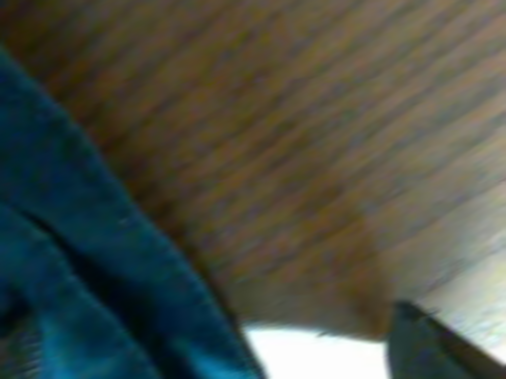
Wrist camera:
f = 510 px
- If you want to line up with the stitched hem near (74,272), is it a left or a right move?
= left
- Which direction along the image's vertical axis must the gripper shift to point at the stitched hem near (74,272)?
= up
